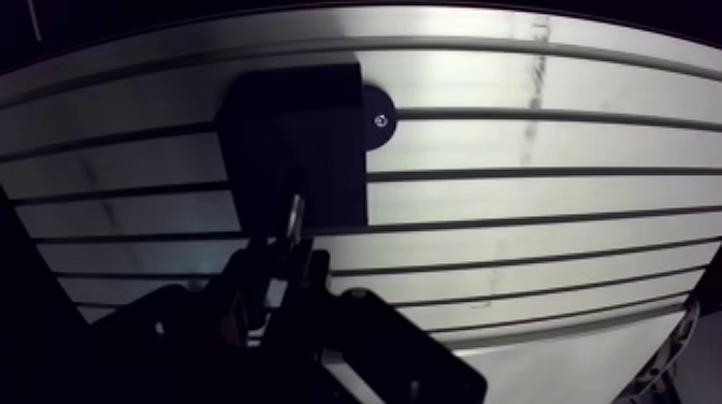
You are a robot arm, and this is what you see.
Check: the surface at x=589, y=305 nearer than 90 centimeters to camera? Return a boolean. True
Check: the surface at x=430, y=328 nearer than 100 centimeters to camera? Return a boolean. True
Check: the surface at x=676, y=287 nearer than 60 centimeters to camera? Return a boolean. True
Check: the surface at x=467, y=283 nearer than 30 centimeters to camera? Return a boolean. False
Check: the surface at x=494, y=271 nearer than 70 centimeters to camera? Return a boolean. True
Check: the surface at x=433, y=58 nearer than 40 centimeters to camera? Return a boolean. True
